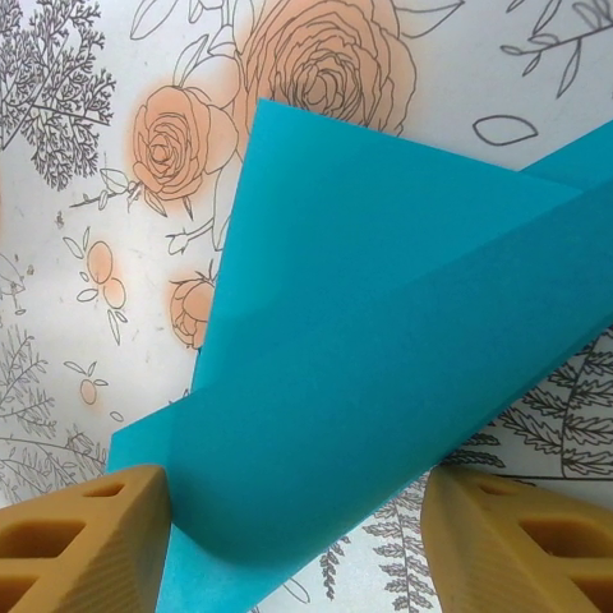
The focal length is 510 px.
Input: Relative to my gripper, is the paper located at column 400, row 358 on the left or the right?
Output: That's right.
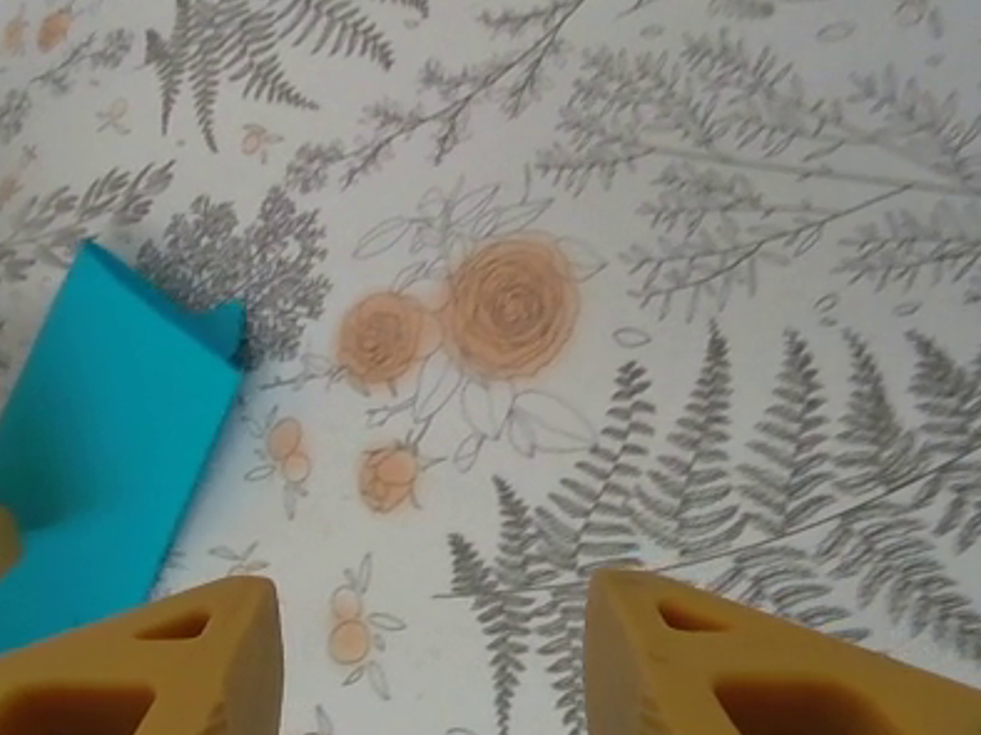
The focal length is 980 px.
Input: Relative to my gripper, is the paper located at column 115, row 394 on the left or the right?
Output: That's left.
